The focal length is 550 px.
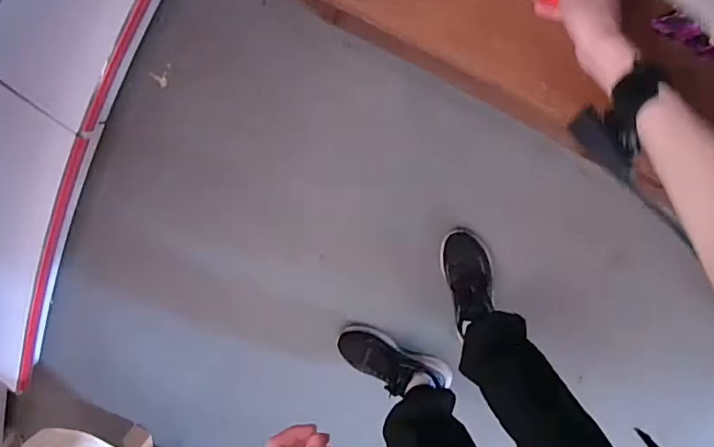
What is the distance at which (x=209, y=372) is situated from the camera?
120.1 cm

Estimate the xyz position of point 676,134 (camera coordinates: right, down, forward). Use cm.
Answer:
(22.2, -6.1, 33.1)

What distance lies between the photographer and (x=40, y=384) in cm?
128.7

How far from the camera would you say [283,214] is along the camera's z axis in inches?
44.84

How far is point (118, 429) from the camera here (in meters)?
1.242

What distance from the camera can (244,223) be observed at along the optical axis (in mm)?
1155

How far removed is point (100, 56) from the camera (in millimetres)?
932

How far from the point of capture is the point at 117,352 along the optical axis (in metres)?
1.238

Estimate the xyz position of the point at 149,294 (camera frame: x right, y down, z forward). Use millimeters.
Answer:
(-490, 168, 1209)

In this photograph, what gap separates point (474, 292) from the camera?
109.8 centimetres

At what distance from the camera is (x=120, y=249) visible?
119.2 cm
